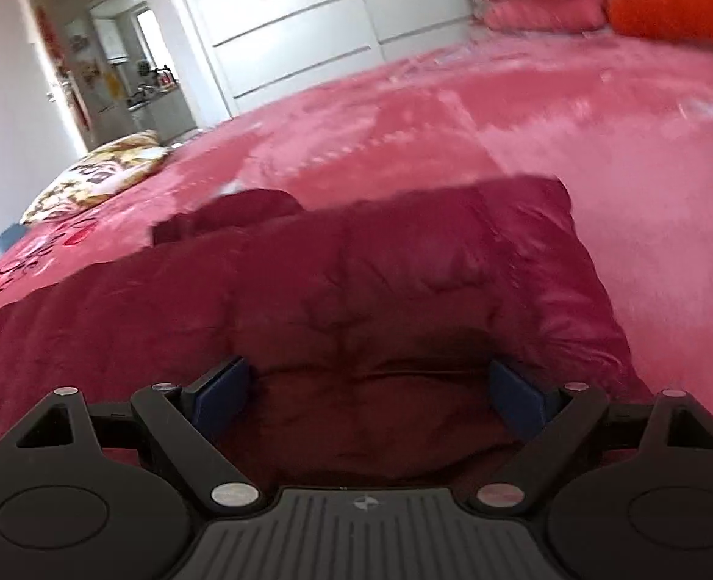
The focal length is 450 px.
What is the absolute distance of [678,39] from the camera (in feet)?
1.740

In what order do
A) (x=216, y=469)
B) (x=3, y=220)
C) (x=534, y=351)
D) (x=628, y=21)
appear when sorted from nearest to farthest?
(x=216, y=469)
(x=534, y=351)
(x=628, y=21)
(x=3, y=220)

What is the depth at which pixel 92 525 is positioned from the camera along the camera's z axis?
0.157 feet

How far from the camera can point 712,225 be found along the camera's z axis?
8.20 inches

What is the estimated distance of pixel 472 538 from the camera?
5.0 cm

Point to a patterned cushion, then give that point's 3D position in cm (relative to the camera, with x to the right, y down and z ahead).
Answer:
(97, 173), at (-54.0, -23.4, 81.3)

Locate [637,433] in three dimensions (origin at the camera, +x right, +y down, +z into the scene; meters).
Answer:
(0.056, 0.030, 0.076)

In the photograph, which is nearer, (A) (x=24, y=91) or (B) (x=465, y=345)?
(B) (x=465, y=345)

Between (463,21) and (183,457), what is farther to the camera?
(463,21)

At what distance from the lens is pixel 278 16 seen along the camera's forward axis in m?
1.737

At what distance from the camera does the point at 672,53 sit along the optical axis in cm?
49.7

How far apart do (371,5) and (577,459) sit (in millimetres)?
2110

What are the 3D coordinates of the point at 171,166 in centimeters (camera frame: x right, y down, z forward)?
(-36.6, -23.7, 81.8)

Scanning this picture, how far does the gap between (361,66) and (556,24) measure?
118.5 centimetres

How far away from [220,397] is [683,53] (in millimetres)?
750

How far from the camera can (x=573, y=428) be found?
7.4 centimetres

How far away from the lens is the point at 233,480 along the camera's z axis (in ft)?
0.210

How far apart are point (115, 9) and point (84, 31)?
0.904 feet
